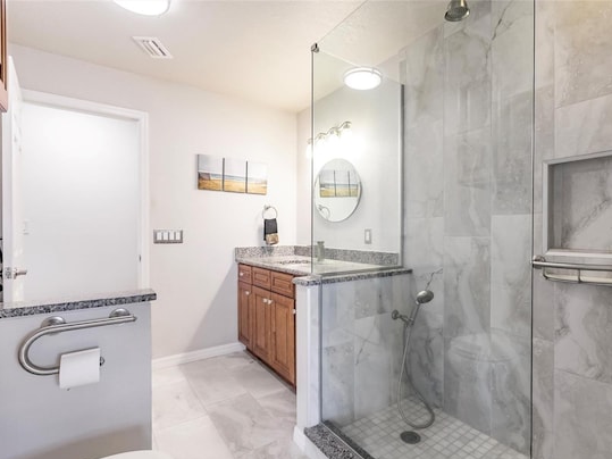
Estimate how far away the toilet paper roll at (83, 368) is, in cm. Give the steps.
Endpoints: (59, 362), (103, 362)
Physical span ≈ 16.9 cm
Span in the image = 103 − 59 = 44 px
Focal length ≈ 340 px
Depth = focal length × physical span / span in the image = 340 × 16.9 / 44 = 130.6 cm
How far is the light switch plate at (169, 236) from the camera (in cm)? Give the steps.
Endpoints: (153, 236), (183, 236)
Physical span ≈ 26.3 cm
Span in the image = 183 − 153 = 30 px
Depth = focal length × physical span / span in the image = 340 × 26.3 / 30 = 298.1 cm
